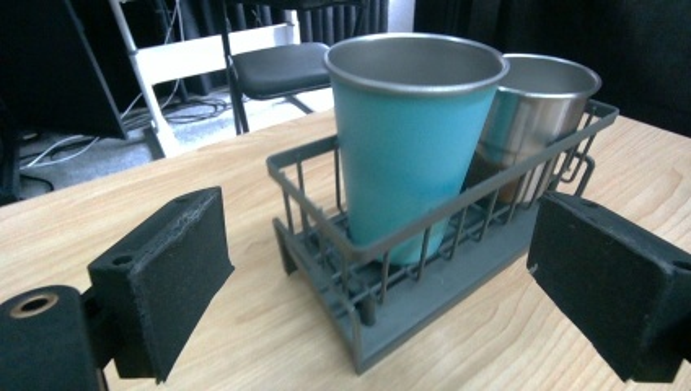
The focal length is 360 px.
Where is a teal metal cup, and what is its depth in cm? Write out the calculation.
Pixel: (391, 162)
Endpoints: (340, 144), (482, 124)
Span in the image = √((482 − 340)² + (144 − 124)²) = 143 px
Real span ≈ 6.7 cm
Distance from the camera = focal length × real span / span in the image = 360 × 6.7 / 143 = 16.9 cm
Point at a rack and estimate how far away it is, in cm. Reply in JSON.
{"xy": [382, 297], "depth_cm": 20.1}
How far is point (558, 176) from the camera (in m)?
0.275
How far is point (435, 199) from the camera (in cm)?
17.6
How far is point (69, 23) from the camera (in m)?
1.166
